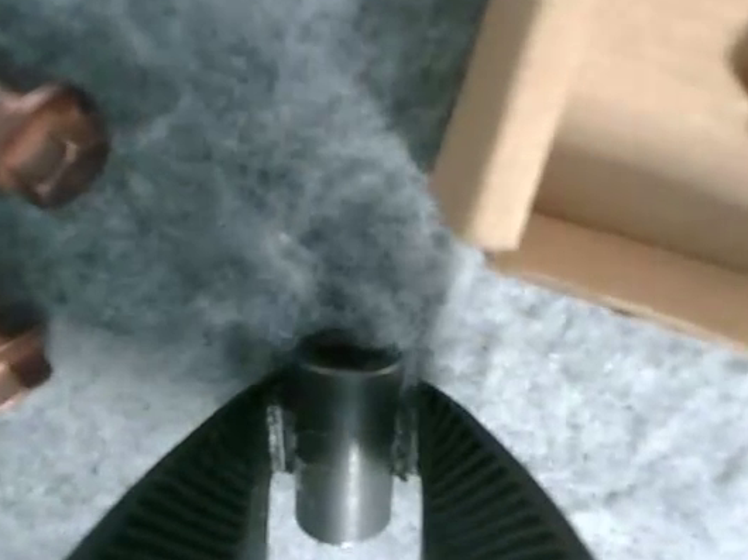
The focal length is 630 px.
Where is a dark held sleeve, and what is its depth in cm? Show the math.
Position in the image: (339, 485)
Endpoints: (342, 339), (342, 543)
Size in pixels = 543 - 339 = 204 px
Real size ≈ 3.4 cm
Distance = focal length × real size / size in pixels = 630 × 3.4 / 204 = 10.5 cm
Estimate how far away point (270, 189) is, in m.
0.104
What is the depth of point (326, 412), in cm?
10.2
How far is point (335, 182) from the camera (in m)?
0.104
